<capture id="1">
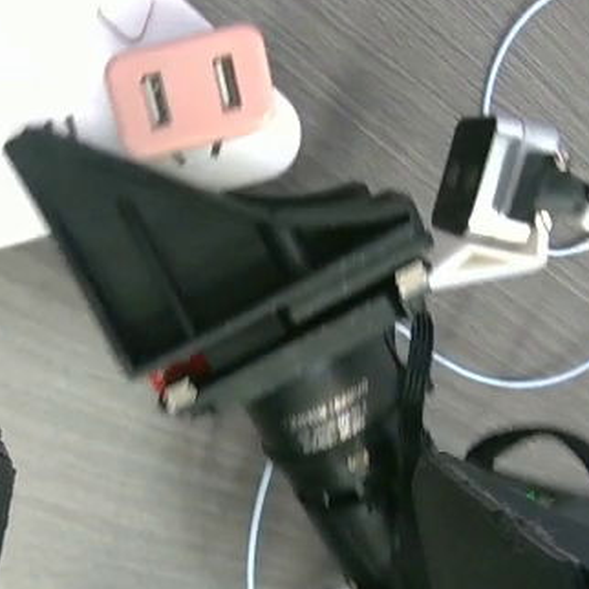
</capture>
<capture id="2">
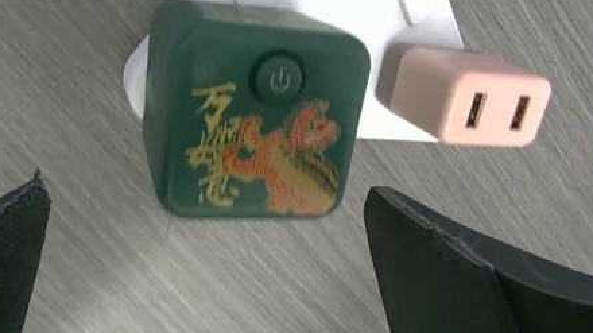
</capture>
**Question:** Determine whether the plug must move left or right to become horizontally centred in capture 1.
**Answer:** right

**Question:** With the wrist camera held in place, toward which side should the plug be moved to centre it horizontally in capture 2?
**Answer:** left

